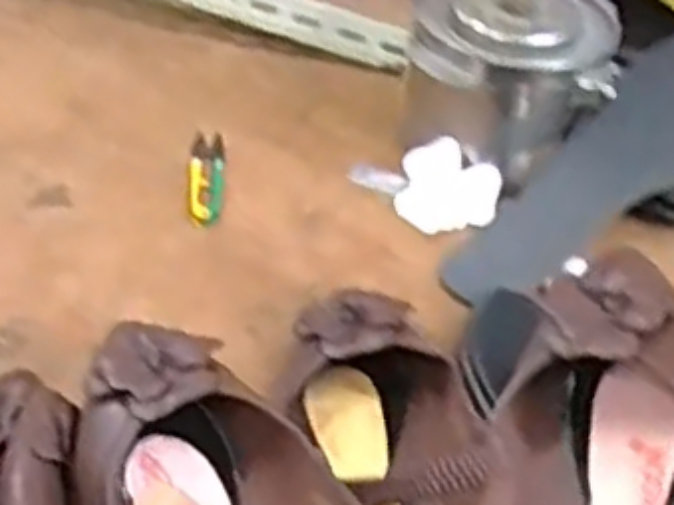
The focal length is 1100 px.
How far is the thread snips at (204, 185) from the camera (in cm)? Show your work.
Opposite edges: (206, 134), (206, 226)
True size ~ 6.6 cm
Apparent size = 226 - 134 = 92 px
Distance from the camera = focal length * true size / apparent size = 1100 * 6.6 / 92 = 78.9 cm
